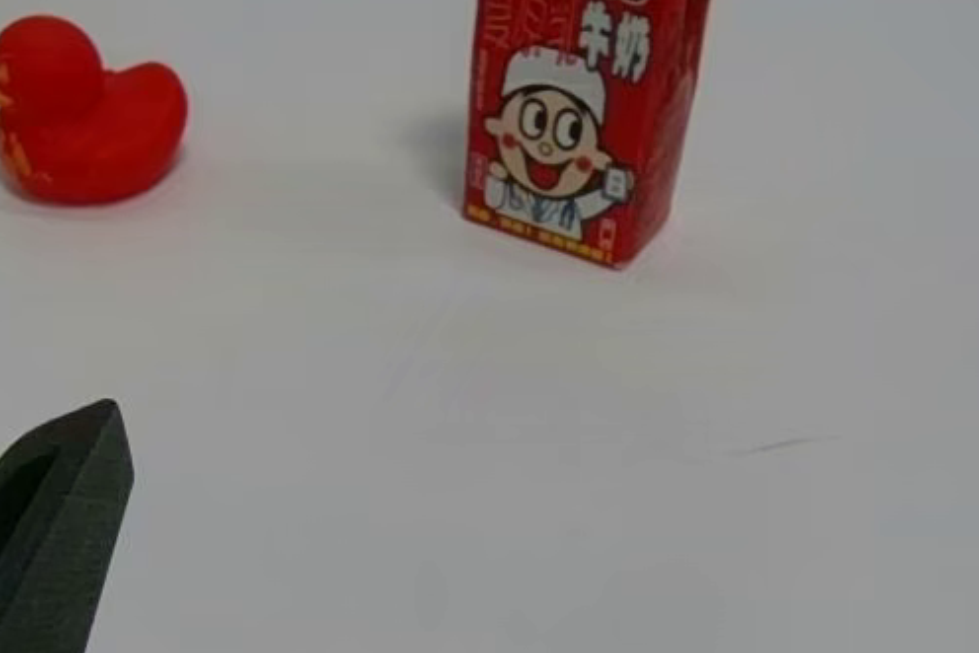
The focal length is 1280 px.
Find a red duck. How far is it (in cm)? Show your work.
Position in the image: (79, 115)
Endpoints: (37, 201), (103, 62)
Apparent size = √((103 - 37)² + (201 - 62)²) = 154 px
Physical size ≈ 4.0 cm
Depth = focal length × physical size / apparent size = 1280 × 4.0 / 154 = 33.2 cm
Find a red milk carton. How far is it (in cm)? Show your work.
Position in the image: (595, 58)
Endpoints: (473, 48), (698, 77)
Apparent size = √((698 - 473)² + (77 - 48)²) = 227 px
Physical size ≈ 5.6 cm
Depth = focal length × physical size / apparent size = 1280 × 5.6 / 227 = 31.6 cm
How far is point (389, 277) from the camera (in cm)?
32.8
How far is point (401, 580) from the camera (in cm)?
25.0
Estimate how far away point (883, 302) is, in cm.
33.6
